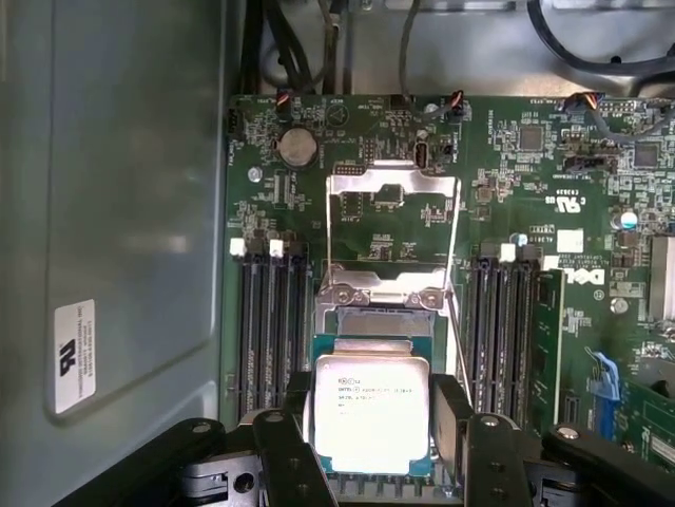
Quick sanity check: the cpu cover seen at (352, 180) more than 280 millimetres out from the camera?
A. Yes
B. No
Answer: B
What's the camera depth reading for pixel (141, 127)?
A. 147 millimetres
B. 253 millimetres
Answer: A
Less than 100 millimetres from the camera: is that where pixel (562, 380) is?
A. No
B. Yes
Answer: A
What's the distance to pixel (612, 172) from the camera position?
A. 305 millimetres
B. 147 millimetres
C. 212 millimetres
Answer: C
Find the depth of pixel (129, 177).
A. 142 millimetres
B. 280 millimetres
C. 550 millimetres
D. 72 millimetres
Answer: A
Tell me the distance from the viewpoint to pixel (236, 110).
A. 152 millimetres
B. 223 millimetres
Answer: B
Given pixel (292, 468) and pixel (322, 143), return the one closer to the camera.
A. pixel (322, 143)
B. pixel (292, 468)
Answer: B
